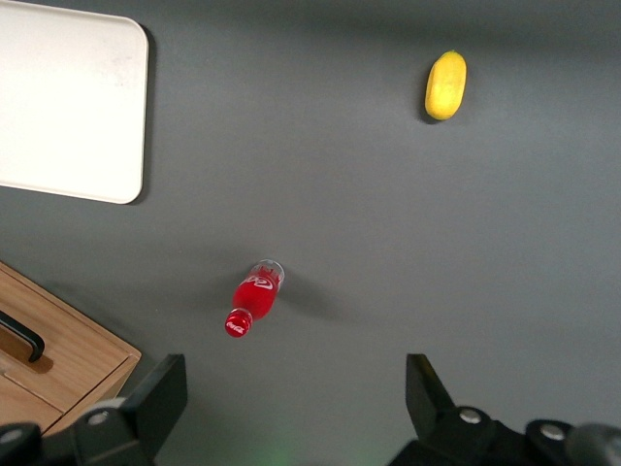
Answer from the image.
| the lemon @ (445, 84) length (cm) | 9.3 |
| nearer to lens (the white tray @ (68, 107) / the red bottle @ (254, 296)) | red bottle |
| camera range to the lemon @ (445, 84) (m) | 0.496 |
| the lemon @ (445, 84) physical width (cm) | 5.0 |
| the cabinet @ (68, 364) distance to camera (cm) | 54.1 |
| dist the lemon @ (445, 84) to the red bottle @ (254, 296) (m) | 0.376 |
